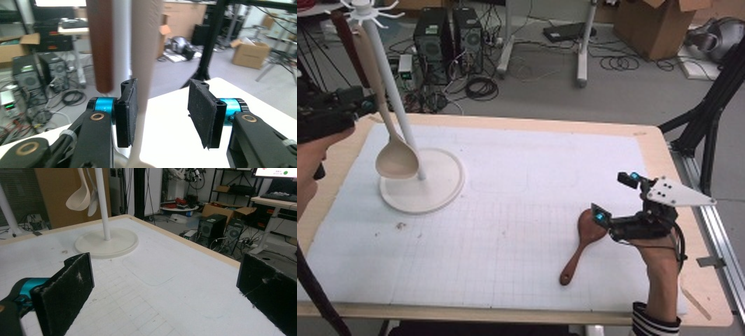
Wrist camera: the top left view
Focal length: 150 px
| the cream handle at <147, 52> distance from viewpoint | 12 centimetres |
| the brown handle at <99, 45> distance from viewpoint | 11 centimetres |
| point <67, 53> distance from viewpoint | 250 centimetres |
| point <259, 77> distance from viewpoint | 225 centimetres |
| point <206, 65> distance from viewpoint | 155 centimetres |
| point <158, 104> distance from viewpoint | 60 centimetres |
